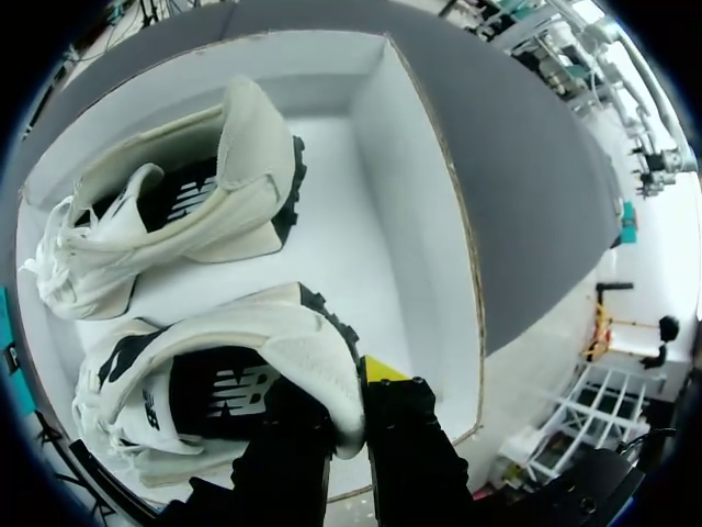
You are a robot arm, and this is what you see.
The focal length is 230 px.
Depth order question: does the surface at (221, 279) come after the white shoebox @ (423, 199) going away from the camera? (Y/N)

Y

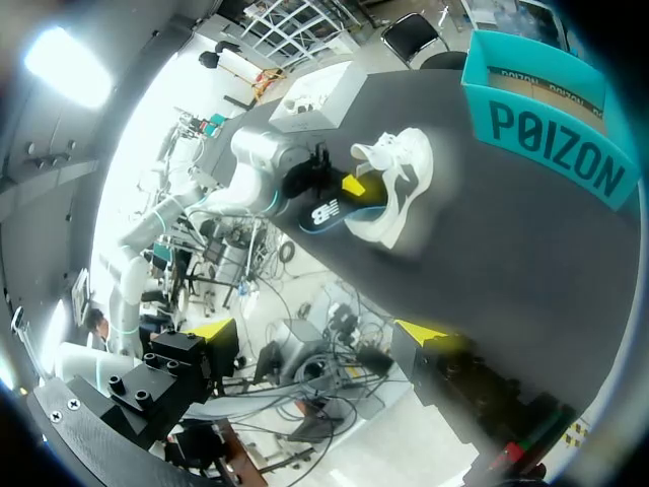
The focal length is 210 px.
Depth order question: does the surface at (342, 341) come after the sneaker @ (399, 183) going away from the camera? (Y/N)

Y

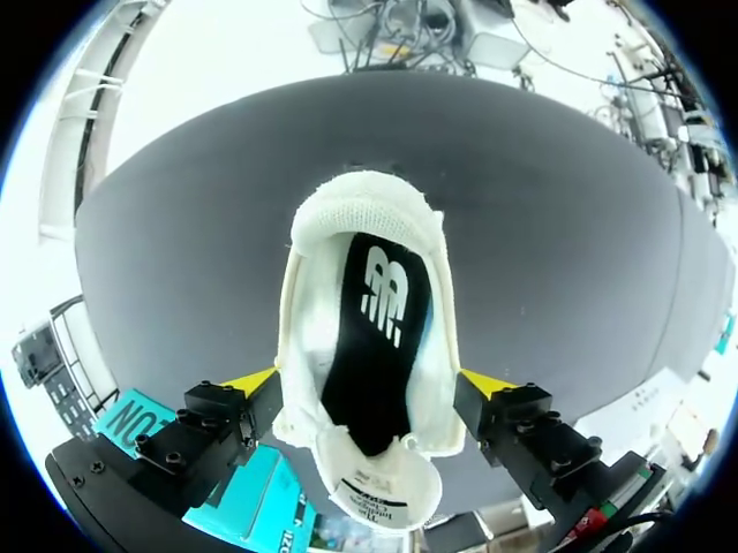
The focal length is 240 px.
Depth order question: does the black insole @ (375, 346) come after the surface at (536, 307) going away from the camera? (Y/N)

N

